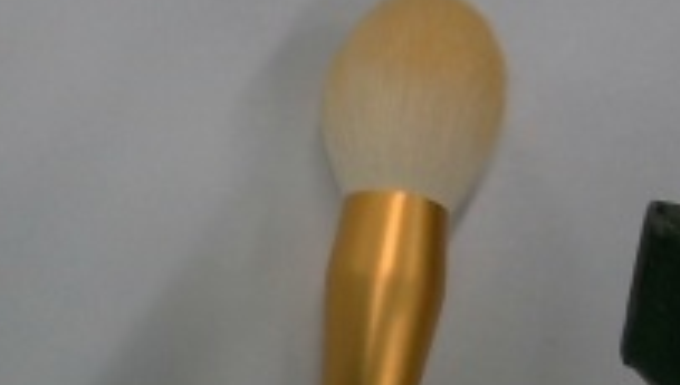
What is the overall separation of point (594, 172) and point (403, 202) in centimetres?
6.8

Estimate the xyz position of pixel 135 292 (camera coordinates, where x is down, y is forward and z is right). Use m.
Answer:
(0.022, 0.157, -0.046)

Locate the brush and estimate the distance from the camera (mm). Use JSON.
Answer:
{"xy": [386, 302], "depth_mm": 142}

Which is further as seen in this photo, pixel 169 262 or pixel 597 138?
pixel 597 138

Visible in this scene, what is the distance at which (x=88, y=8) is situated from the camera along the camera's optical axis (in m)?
0.177

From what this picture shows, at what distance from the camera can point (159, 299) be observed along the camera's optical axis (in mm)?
158

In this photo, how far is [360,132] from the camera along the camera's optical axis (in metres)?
0.147

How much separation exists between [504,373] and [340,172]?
0.059m

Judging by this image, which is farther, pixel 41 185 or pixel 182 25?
pixel 182 25

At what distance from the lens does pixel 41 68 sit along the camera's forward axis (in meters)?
0.170

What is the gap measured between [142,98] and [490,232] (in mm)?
89

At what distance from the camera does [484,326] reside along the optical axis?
0.561 ft

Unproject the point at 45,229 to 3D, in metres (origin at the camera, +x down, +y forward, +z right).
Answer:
(0.008, 0.157, -0.067)

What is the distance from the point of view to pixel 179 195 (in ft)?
0.546

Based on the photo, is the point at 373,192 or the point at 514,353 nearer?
the point at 373,192

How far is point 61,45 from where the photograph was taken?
6.80 inches

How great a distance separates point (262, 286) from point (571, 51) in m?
0.103

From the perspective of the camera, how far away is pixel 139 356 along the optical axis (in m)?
0.153
